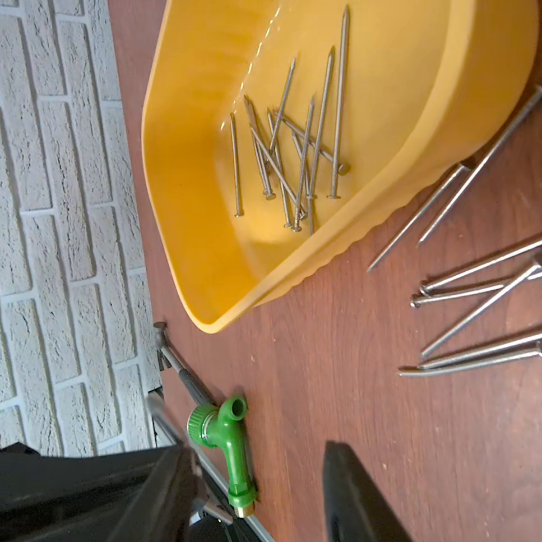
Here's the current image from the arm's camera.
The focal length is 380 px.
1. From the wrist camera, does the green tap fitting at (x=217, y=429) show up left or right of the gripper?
From what I can see, left.
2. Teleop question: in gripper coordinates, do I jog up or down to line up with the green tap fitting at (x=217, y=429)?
You'd move down.
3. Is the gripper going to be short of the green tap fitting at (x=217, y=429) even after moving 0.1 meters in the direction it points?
yes
